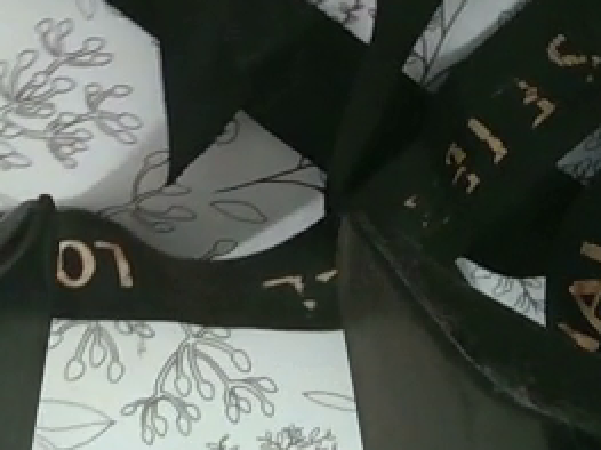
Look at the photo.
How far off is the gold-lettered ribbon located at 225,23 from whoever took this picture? Around 6.6 in.
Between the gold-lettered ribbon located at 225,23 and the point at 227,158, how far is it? Around 1.1 in.
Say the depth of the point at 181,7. Around 6.5 in.
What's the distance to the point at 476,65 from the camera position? Around 6.4 in.
